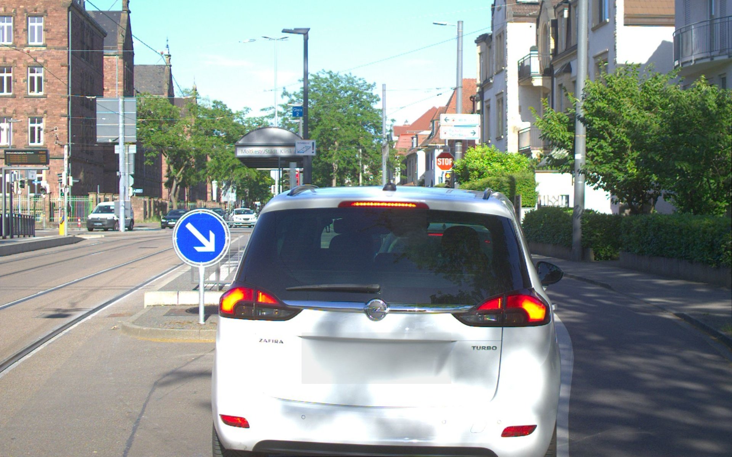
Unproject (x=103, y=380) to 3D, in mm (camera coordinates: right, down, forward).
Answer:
(-2253, 1352, 11327)

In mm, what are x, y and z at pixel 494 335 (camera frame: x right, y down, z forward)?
(623, 529, 6206)

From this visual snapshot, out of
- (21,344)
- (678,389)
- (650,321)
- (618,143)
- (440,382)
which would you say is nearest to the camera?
(440,382)

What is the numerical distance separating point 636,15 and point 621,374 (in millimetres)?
39172

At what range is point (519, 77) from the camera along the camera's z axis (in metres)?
67.1

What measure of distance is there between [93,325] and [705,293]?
11436 millimetres

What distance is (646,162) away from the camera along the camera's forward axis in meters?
30.7

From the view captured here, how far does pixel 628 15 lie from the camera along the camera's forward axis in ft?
162

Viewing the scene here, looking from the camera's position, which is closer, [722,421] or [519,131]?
[722,421]

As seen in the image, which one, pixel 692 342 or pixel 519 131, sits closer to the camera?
pixel 692 342

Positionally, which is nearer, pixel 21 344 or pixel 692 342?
pixel 21 344

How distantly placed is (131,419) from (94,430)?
1.33 feet

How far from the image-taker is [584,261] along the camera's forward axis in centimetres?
3441

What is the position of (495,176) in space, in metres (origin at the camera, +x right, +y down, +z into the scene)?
(5.78, -2.07, 57.35)

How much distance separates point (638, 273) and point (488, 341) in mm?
23058

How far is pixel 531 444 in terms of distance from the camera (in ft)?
20.6

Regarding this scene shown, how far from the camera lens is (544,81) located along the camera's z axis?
63.7 m

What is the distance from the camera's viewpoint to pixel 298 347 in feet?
20.7

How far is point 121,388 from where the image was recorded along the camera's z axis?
10840mm

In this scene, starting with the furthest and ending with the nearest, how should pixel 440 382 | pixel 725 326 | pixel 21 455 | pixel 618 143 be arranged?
pixel 618 143
pixel 725 326
pixel 21 455
pixel 440 382

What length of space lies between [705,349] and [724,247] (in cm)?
1023

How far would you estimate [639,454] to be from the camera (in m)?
8.37

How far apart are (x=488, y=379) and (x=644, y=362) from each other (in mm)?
7464
